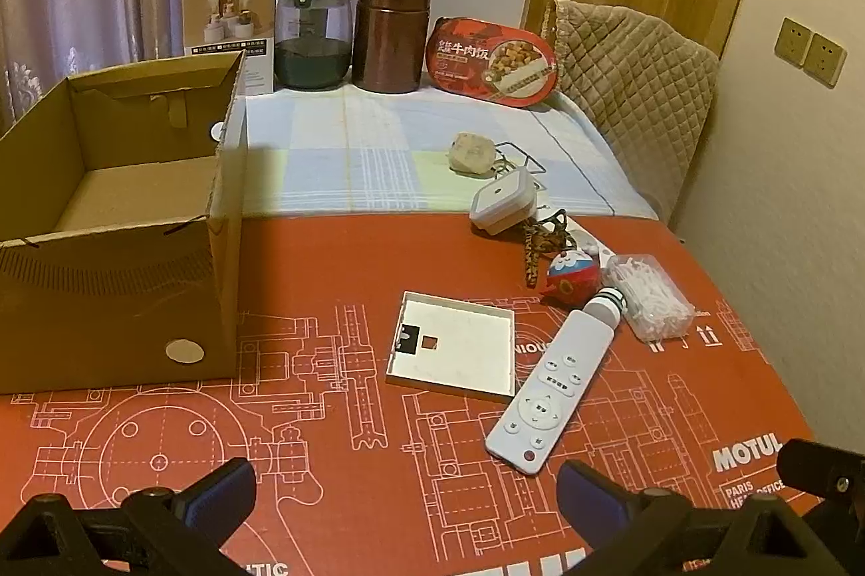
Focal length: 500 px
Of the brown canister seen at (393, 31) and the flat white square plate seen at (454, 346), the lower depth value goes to the flat white square plate.
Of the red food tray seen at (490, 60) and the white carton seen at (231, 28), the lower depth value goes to the white carton.
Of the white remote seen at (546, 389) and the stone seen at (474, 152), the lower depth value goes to the white remote.
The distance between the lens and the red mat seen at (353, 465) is 29.0 cm.
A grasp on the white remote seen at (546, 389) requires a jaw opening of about 3.9 cm.
